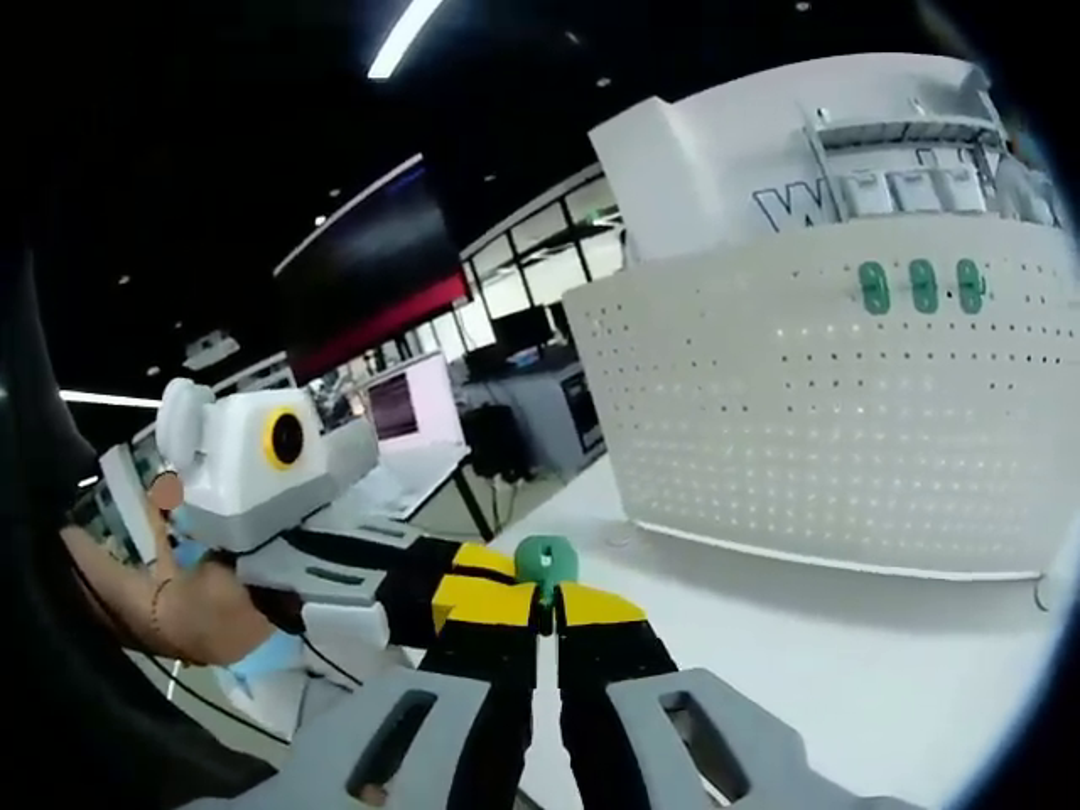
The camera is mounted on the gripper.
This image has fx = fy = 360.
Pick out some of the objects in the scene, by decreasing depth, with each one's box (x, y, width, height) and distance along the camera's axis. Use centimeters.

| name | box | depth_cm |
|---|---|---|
| computer monitor | [491, 307, 63, 49] | 315.2 |
| computer monitor | [464, 343, 44, 38] | 310.3 |
| black office chair | [462, 405, 71, 78] | 276.9 |
| large black television | [273, 155, 194, 230] | 63.7 |

